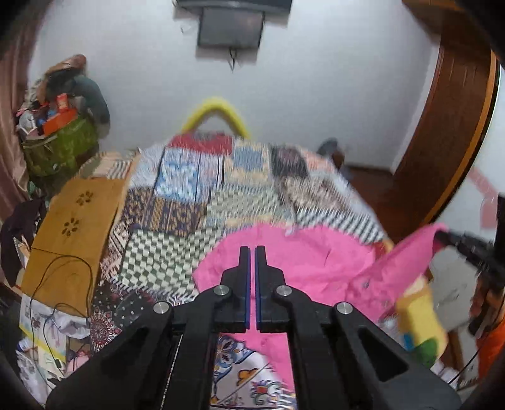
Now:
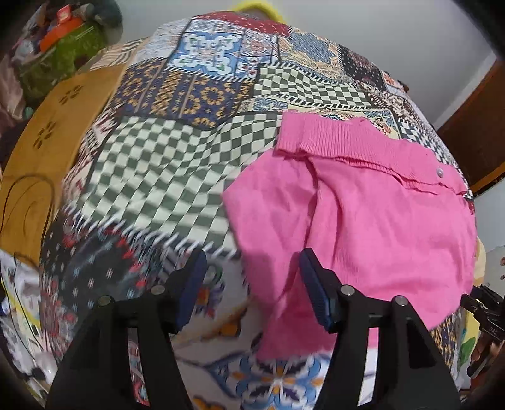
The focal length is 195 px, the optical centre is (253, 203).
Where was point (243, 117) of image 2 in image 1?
[200, 232]
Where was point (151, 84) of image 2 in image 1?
[146, 208]
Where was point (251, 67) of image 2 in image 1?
[205, 191]
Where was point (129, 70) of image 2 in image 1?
[129, 192]
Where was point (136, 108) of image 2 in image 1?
[141, 226]
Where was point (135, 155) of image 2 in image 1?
[145, 254]
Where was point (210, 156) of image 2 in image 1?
[185, 255]
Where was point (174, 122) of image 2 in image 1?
[163, 234]
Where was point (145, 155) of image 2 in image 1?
[151, 254]
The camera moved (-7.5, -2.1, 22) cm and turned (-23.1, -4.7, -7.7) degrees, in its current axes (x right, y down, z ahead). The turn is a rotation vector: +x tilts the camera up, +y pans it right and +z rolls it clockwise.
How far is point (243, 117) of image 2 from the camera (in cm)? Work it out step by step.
In image 1: (200, 232)
Lens distortion: too large to triangulate
Estimated depth ≈ 24.0 cm
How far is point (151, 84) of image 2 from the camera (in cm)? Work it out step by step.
In image 1: (146, 208)
Lens distortion: too large to triangulate
Estimated depth ≈ 24.3 cm
